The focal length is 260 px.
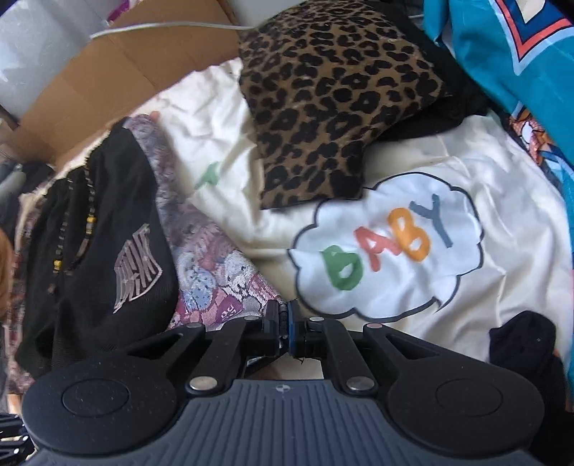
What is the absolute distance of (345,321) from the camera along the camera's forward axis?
0.637ft

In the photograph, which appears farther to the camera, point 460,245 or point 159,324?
point 159,324

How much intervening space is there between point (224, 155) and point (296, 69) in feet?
0.398

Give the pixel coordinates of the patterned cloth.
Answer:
(215, 286)

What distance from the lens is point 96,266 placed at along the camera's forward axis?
295 millimetres

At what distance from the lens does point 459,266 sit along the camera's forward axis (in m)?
0.183

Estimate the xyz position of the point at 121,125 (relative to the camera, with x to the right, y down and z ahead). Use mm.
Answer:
(-299, -219, 392)

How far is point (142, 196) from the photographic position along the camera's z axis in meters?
0.298

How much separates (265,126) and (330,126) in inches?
2.58

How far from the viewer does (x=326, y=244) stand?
0.223 metres

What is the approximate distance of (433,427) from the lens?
3.6 cm

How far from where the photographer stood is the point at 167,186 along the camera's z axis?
0.947 feet

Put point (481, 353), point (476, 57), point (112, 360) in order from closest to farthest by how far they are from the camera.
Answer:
1. point (112, 360)
2. point (481, 353)
3. point (476, 57)

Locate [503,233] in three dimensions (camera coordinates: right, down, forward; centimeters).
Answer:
(19.4, -0.9, 17.7)

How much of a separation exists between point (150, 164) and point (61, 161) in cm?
62.1

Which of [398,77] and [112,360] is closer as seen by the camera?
[112,360]

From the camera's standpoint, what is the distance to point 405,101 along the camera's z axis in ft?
0.654

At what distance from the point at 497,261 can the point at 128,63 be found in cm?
66.9
